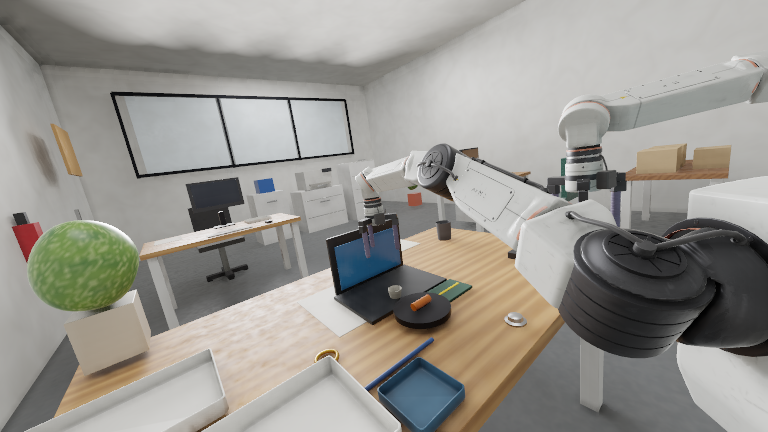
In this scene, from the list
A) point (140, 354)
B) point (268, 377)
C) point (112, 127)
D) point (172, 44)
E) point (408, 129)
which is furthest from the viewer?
point (408, 129)

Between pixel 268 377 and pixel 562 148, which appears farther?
pixel 562 148

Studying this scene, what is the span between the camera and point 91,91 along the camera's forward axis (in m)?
4.73

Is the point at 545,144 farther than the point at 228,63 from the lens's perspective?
No

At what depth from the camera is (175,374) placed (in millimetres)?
720

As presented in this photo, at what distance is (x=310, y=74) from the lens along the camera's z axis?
21.442ft

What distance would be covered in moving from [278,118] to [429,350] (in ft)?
23.21

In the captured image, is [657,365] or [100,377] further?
[657,365]

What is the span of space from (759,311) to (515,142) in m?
5.57

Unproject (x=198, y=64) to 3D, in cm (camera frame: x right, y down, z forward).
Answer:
(-350.2, -286.0, 515.8)

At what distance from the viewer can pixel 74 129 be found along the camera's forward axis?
4636 mm

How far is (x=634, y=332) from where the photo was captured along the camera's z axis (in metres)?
0.26

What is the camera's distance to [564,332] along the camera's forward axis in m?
1.76

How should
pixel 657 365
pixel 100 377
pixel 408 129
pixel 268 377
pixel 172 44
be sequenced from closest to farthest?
1. pixel 268 377
2. pixel 100 377
3. pixel 657 365
4. pixel 172 44
5. pixel 408 129

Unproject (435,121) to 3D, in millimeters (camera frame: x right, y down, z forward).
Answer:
(1215, -2229, 6445)

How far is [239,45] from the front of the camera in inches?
183.33

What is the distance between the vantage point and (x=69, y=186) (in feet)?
13.38

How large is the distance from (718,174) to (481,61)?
411.3 cm

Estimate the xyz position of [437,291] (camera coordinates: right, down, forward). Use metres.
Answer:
(0.189, 0.266, 0.963)

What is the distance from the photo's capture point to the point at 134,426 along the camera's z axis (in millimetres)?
585

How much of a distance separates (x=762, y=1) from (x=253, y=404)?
5524 millimetres

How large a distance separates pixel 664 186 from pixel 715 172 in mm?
1775

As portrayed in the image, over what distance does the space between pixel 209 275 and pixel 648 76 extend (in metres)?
6.41
